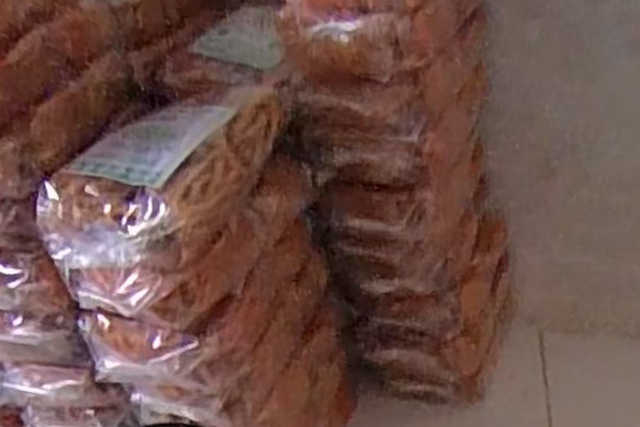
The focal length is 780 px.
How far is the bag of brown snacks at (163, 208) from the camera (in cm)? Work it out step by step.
Endpoints: (38, 226), (285, 119)
Physical span ≈ 21.5 cm
Apparent span = sqrt((285 - 38)^2 + (226 - 119)^2) = 269 px
Depth = focal length * physical span / apparent span = 780 * 21.5 / 269 = 62.3 cm
